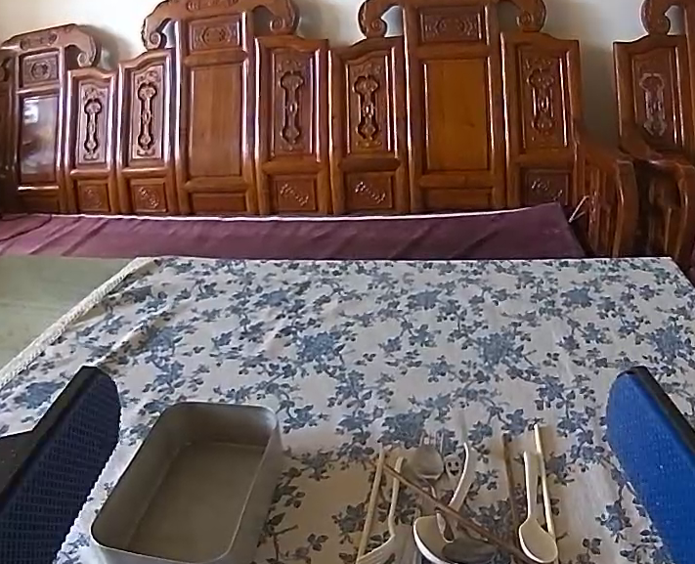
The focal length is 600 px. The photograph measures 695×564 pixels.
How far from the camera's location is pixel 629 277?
35.73 inches

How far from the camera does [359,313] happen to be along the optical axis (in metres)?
0.880

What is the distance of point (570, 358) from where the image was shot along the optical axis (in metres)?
0.714

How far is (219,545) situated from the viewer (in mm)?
484

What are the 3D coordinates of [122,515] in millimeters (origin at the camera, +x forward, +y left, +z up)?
(480, 197, -211)

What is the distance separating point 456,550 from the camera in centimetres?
44.0

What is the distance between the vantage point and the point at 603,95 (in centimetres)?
155.7

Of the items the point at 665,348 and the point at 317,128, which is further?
the point at 317,128

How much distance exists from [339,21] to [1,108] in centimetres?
131.6

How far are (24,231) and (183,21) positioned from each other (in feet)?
2.740

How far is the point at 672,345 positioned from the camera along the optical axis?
0.703m

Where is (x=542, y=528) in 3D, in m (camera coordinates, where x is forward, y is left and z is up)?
(0.473, -0.165, -0.217)

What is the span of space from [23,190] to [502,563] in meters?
2.053

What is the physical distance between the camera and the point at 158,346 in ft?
2.687

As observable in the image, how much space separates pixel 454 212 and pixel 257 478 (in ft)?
4.084

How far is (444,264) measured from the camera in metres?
1.015

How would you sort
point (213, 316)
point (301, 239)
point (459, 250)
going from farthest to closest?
point (301, 239)
point (459, 250)
point (213, 316)

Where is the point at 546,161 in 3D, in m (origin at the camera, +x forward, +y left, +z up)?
(1.555, -0.544, 0.320)

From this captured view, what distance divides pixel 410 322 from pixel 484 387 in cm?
19.4

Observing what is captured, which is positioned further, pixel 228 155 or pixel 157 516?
pixel 228 155

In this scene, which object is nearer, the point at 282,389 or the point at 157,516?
the point at 157,516

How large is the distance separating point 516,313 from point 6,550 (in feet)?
2.690

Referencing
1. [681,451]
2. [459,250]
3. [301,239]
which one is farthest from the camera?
[301,239]
